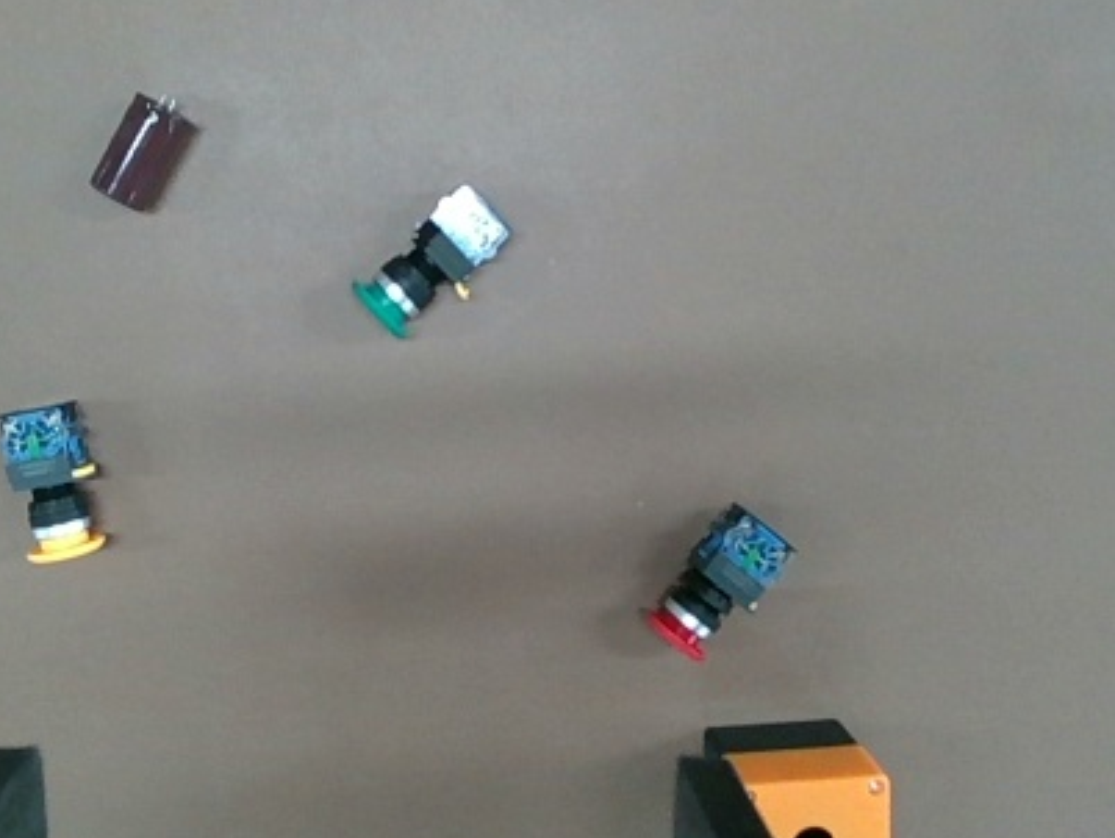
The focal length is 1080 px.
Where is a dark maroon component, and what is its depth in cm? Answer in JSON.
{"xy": [151, 140], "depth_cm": 51.5}
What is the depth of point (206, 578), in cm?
57.4
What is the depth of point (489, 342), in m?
0.555
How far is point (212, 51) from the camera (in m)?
0.533
